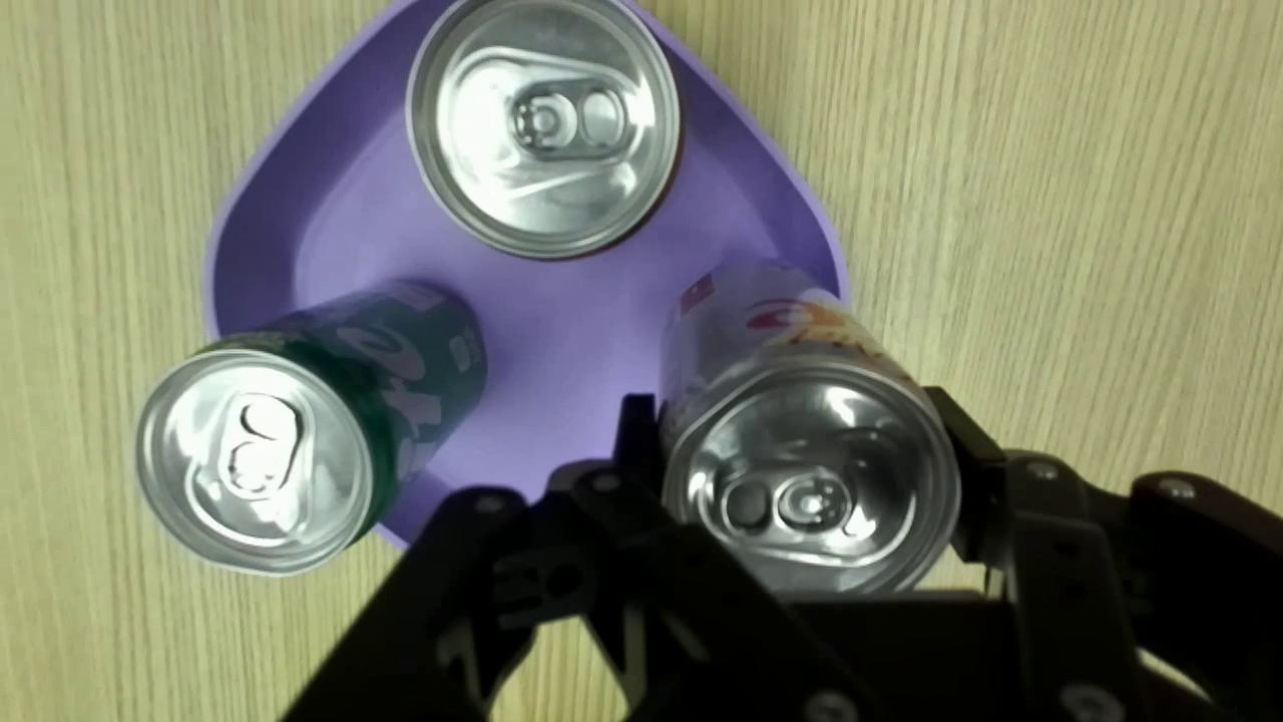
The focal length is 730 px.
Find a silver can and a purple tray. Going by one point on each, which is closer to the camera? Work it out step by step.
Silver can: pixel (541, 98), depth ≈ 14.9 cm
Purple tray: pixel (332, 224), depth ≈ 25.8 cm
Compare the depths: 14.9 < 25.8
Closer: silver can
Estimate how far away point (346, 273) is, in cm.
26.2
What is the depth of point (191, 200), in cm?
25.8
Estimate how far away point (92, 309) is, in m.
0.266
